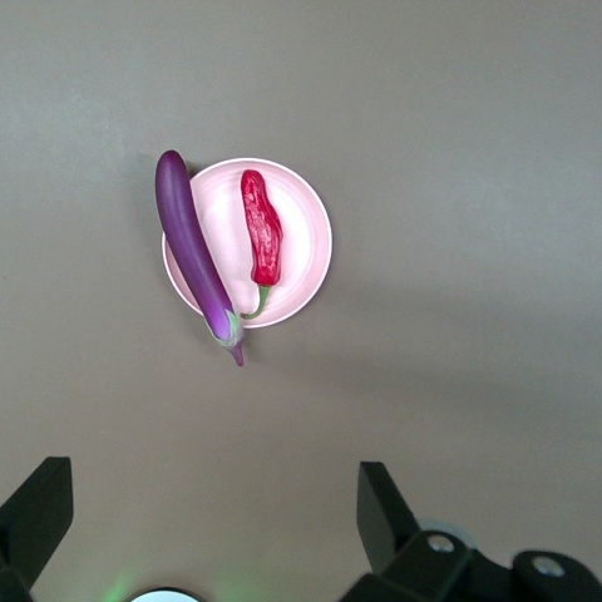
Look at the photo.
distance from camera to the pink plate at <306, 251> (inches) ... 23
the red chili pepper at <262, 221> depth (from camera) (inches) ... 22
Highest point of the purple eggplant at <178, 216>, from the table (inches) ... 3
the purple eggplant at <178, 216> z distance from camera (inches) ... 21
